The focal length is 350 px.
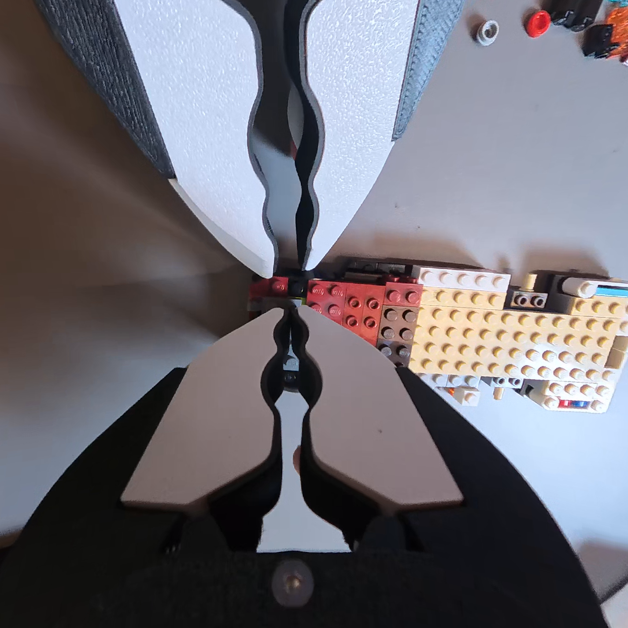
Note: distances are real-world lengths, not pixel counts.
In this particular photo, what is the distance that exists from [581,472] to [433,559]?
22.4 centimetres

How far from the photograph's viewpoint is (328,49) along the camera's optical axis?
0.288 feet

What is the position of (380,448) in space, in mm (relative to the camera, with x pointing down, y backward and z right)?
(28, -73, 13)

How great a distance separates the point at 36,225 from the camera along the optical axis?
0.503ft

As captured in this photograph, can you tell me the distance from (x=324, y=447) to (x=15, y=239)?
6.72 inches

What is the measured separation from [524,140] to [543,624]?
0.586 feet

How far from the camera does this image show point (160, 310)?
0.168 m

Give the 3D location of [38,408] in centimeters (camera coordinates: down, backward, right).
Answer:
(5.0, -17.3, -14.4)

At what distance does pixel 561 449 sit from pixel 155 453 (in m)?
0.231

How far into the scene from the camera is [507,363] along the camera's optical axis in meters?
0.173

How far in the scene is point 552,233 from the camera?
7.04 inches

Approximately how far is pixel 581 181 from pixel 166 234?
191 millimetres

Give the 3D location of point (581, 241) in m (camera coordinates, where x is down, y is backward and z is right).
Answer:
(-0.034, -0.181, 0.127)

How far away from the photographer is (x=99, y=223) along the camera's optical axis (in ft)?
0.512

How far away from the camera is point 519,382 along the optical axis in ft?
0.590

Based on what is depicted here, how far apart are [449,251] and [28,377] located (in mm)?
217

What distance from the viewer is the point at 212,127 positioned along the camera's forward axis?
0.300 feet

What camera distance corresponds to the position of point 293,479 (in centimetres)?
19.8
